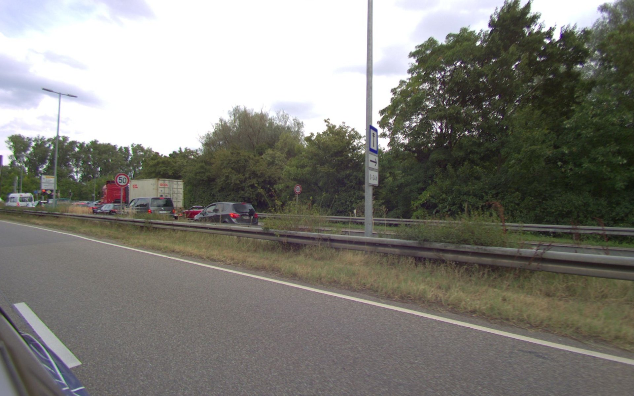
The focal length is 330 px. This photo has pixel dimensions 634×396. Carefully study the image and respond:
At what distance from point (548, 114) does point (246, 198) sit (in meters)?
28.4

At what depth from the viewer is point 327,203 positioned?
2989 cm

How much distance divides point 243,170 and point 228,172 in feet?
6.77

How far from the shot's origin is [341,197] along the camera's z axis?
2827 cm

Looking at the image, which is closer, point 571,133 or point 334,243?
point 334,243

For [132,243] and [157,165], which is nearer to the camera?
[132,243]

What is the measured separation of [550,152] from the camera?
17094 millimetres

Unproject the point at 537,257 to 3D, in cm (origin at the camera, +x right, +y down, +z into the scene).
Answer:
(330, 86, 483)

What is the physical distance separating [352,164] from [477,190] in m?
11.2

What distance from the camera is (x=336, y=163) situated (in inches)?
1315

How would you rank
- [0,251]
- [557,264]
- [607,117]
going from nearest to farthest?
[557,264] < [0,251] < [607,117]

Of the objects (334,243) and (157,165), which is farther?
(157,165)

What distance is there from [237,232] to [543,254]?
7.66m

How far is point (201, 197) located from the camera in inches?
1676

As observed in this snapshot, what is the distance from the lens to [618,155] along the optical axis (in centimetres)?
1742

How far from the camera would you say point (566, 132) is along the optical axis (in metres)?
19.5

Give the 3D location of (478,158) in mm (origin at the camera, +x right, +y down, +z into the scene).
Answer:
(10988, -2475, 21742)

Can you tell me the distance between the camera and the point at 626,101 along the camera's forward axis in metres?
17.5

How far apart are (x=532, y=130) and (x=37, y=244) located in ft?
81.6

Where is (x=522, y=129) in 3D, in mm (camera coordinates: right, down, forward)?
(12486, -3869, 19501)

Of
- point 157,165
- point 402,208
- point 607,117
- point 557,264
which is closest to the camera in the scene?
point 557,264

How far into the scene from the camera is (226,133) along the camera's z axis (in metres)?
55.3

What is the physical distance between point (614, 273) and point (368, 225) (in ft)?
13.1
